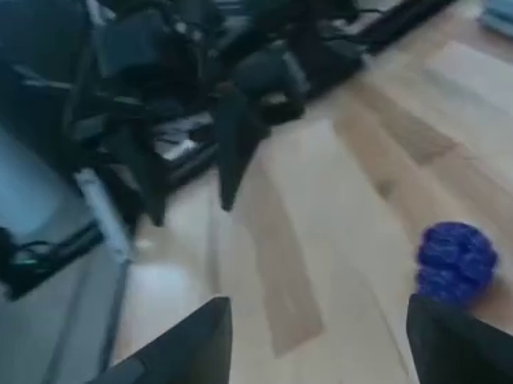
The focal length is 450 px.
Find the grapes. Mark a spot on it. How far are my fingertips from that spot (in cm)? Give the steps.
Where the fingertips would meet: pixel (321, 311), depth ≈ 10.9 cm
Grapes: pixel (457, 261), depth ≈ 25.8 cm
Ahead = object depth − fingertip depth = 25.8 − 10.9 = 14.9 cm
Right of the fingertips ≈ 9.4 cm
Down from the fingertips ≈ -0.4 cm
Straight-line distance = √(ahead² + right² + down²) = √(14.9² + 9.4² + (-0.4)²) = 17.6 cm
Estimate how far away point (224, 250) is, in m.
0.494
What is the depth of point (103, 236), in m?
0.713
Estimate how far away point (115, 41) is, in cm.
30.1
